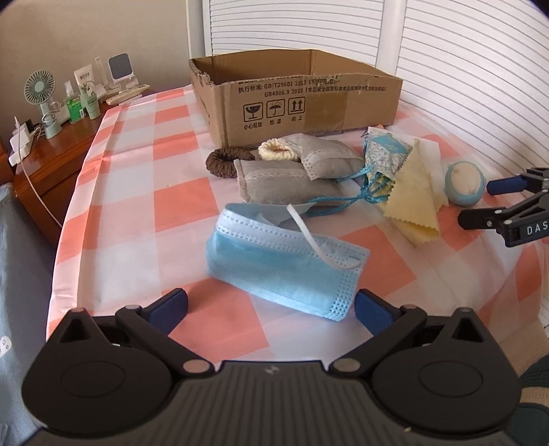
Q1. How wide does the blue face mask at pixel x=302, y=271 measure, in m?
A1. The blue face mask at pixel x=302, y=271 measures 0.082 m across.

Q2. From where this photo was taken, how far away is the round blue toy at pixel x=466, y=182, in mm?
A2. Looking through the camera, the round blue toy at pixel x=466, y=182 is about 187 mm away.

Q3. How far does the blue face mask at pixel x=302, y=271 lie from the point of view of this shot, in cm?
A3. The estimated depth of the blue face mask at pixel x=302, y=271 from the camera is 13.4 cm.

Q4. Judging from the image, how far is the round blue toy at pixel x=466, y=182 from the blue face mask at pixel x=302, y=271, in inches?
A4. distance from the round blue toy at pixel x=466, y=182 to the blue face mask at pixel x=302, y=271 is roughly 7.4 in

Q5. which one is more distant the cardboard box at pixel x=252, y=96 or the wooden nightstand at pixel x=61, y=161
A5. Of the cardboard box at pixel x=252, y=96 and the wooden nightstand at pixel x=61, y=161, the more remote from the camera is the wooden nightstand.

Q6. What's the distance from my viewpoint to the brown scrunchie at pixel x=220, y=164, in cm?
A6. Looking through the camera, the brown scrunchie at pixel x=220, y=164 is about 22.8 cm away.

